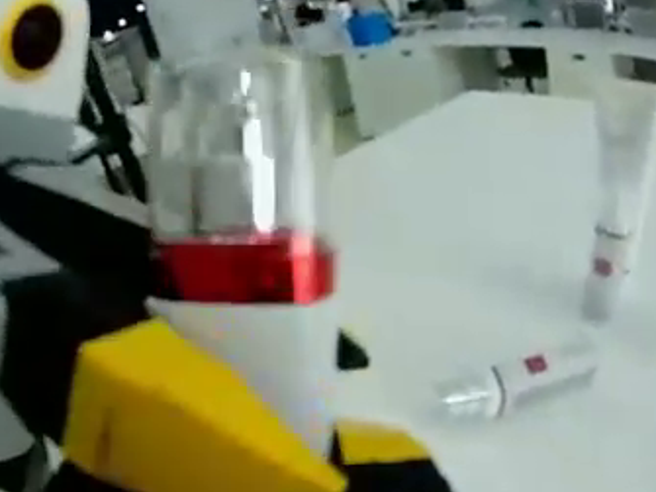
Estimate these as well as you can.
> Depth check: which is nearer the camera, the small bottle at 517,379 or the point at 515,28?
The small bottle at 517,379
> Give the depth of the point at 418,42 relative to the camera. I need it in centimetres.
263.4 centimetres
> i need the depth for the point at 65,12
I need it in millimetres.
93 millimetres
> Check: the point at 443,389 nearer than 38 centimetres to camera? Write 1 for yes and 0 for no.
1
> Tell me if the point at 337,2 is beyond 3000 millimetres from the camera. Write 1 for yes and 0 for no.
1
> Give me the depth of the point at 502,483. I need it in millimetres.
202 millimetres
